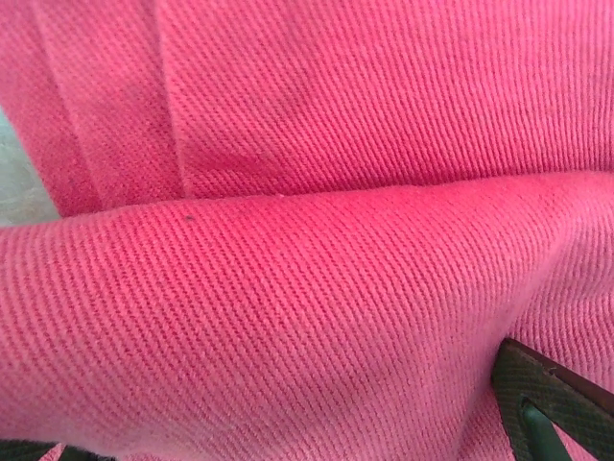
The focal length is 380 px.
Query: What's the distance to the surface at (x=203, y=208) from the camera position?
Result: 75 millimetres
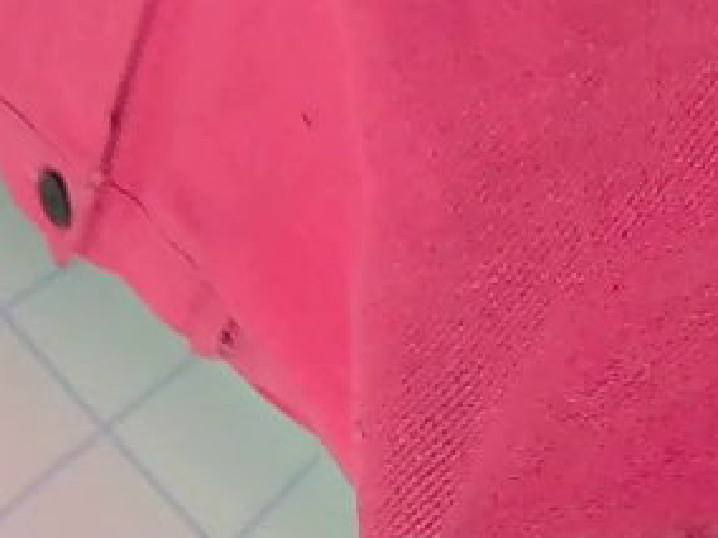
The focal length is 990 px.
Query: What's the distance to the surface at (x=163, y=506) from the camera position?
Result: 414 millimetres
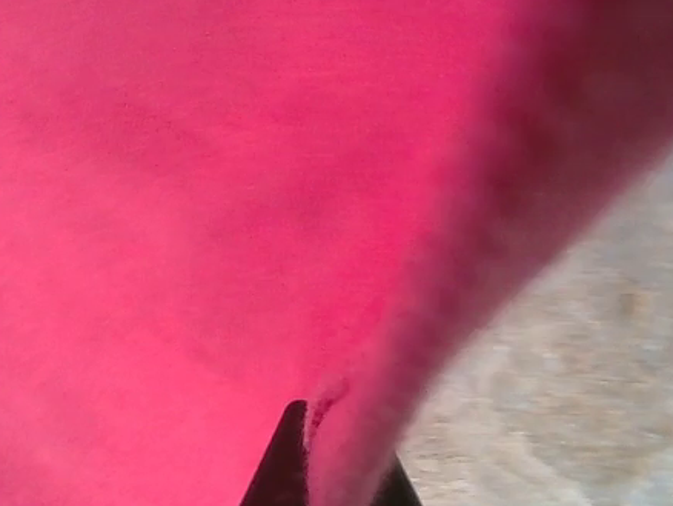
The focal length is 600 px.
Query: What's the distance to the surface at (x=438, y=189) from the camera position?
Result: 118 millimetres
